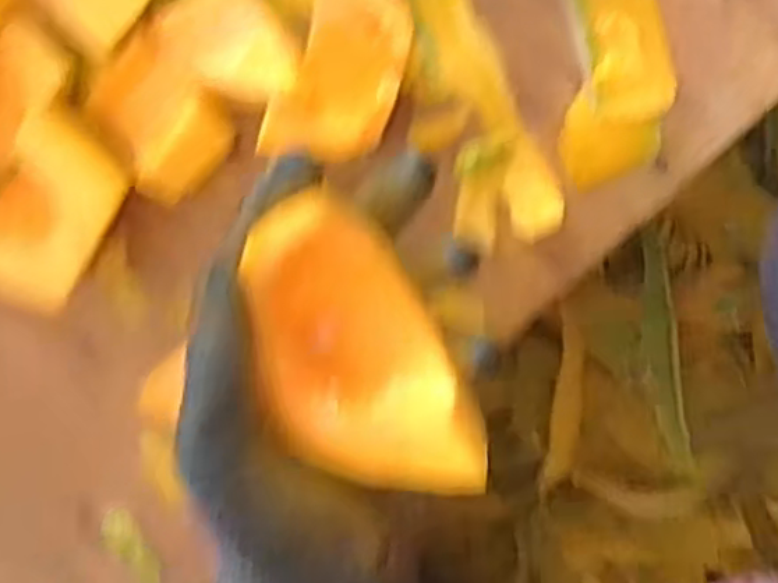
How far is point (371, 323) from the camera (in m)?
0.285
